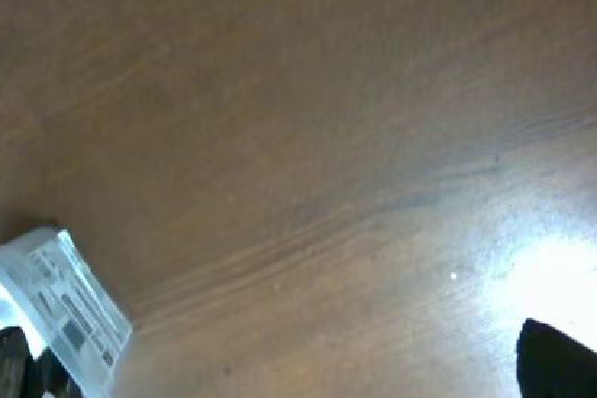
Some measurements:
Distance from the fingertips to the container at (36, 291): 21.3 centimeters.
